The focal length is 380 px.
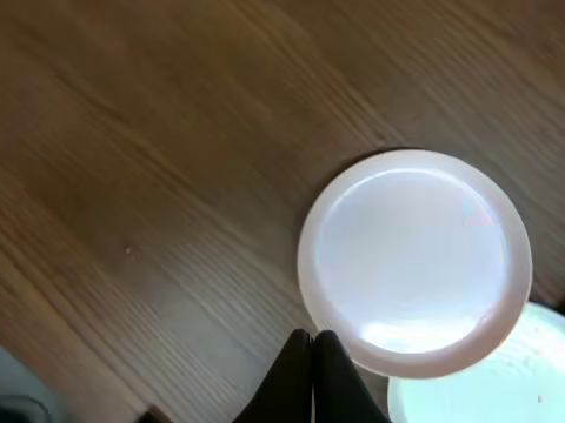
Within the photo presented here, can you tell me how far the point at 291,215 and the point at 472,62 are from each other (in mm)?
204

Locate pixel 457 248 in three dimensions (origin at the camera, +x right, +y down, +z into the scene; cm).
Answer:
(15.4, 3.3, 32.4)

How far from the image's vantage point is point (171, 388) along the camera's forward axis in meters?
0.39

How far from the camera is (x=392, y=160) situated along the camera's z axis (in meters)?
0.32

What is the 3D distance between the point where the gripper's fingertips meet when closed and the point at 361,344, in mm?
267

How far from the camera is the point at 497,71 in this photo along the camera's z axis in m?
0.31

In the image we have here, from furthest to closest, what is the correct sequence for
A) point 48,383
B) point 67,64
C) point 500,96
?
point 48,383 → point 67,64 → point 500,96

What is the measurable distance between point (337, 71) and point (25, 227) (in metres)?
0.33

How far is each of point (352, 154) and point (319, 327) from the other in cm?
15.8

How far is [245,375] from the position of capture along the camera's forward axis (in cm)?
37.6

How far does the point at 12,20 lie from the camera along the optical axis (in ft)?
1.20

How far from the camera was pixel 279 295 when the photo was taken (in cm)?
36.0

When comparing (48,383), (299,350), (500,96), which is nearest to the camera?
(299,350)

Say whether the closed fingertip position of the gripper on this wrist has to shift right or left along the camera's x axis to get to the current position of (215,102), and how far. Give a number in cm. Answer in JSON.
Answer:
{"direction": "left", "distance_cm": 6.5}

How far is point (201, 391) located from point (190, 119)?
0.27m

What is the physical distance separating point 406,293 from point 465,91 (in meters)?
0.18

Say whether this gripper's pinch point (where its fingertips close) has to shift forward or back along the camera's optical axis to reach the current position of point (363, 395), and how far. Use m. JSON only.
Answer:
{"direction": "back", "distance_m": 0.033}

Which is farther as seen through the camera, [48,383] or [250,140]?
[48,383]

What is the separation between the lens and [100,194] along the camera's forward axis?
1.222 feet

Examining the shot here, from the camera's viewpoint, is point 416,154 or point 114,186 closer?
point 416,154

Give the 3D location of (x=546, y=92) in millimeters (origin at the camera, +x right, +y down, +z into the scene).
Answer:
(224, -102, 305)

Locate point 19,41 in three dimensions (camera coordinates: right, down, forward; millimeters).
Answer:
(-238, -155, 366)

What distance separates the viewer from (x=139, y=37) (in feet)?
1.15

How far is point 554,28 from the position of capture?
29.8 cm

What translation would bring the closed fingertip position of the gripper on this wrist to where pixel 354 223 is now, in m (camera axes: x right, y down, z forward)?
(0.057, -0.023, 0.234)

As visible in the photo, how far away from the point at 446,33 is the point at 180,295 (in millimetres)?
336

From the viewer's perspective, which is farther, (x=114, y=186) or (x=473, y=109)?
(x=114, y=186)
